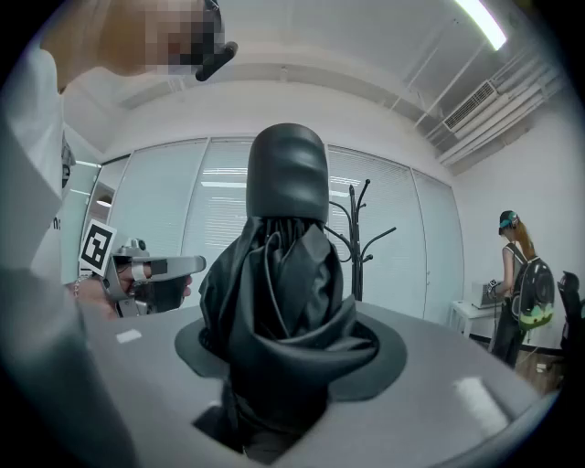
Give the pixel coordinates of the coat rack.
(355, 239)
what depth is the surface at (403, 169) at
Around 132 cm.
